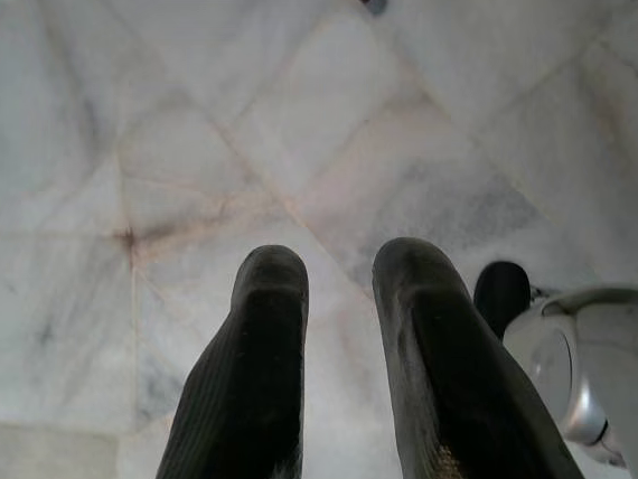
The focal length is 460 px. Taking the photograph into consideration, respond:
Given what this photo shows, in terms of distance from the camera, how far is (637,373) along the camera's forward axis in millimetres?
203

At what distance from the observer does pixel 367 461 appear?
2.118ft

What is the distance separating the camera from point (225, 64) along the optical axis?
68.2 cm

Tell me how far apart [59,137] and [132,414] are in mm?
465

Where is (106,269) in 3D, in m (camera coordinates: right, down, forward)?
(-0.337, 0.047, 0.709)

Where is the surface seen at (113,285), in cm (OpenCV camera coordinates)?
(-32.5, 7.3, 70.7)

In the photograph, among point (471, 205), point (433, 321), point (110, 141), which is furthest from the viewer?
point (110, 141)

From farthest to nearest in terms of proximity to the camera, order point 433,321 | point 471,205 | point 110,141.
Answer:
1. point 110,141
2. point 471,205
3. point 433,321

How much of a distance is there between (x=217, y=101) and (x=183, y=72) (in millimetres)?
75

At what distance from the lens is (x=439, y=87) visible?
0.634 m

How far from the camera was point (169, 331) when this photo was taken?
0.691 metres

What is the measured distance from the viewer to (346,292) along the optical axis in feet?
2.137

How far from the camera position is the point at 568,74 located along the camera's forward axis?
609 millimetres

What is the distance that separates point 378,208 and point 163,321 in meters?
0.369

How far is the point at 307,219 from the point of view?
0.660 m

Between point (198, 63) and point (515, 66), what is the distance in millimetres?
458

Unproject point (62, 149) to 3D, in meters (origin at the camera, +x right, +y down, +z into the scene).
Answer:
(-0.422, -0.148, 0.731)

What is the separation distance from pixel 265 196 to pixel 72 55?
41.3cm

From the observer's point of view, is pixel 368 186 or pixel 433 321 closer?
pixel 433 321

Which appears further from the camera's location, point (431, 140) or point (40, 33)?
point (40, 33)

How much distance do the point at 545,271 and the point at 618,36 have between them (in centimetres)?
32.2

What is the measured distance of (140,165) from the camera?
700 mm

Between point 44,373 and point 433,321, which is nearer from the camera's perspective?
point 433,321
